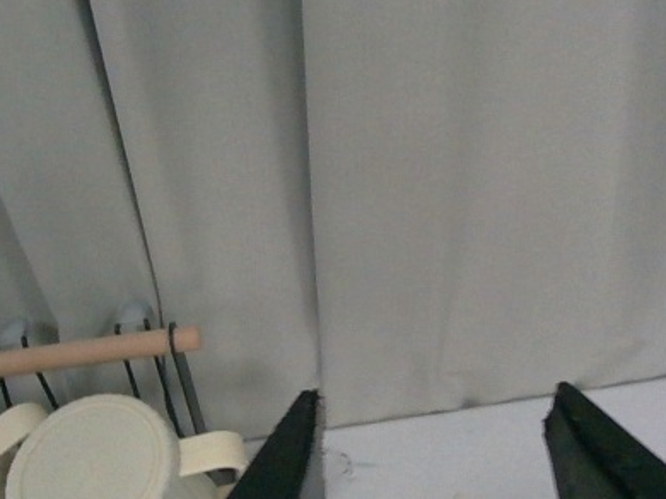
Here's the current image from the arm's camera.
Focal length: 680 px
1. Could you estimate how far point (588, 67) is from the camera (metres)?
About 0.365 m.
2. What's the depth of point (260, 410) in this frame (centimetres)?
Roughly 49.6 cm.
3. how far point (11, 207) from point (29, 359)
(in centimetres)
I'd say 8.5 cm.
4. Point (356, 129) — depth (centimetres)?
36.4 cm, roughly.
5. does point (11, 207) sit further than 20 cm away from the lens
Yep.
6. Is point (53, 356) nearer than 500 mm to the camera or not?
Yep.
